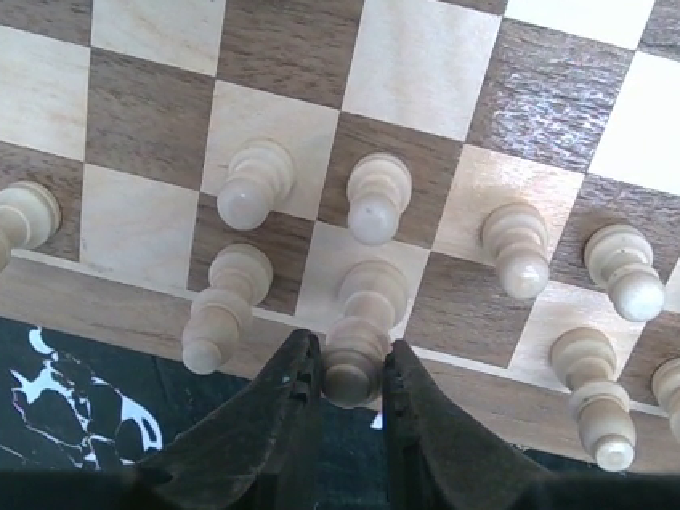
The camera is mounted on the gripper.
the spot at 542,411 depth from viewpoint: 197 millimeters
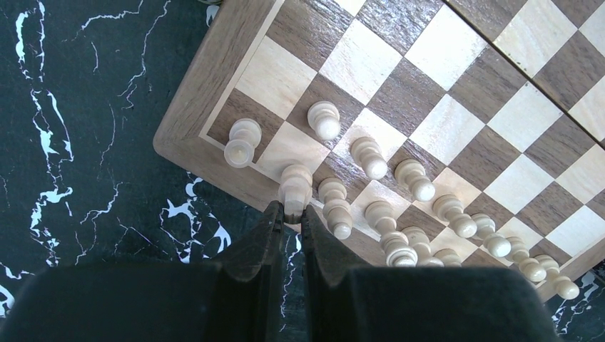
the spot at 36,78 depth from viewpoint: 174 millimeters
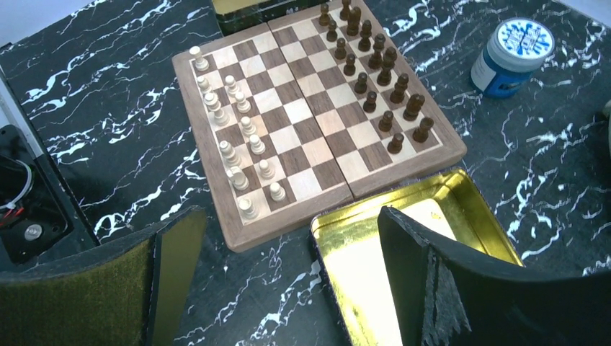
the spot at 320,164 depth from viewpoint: 354 millimeters
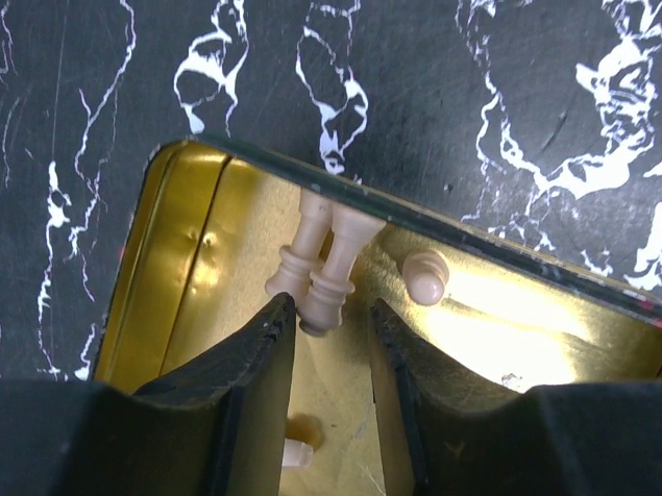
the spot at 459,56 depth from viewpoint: 152 millimeters
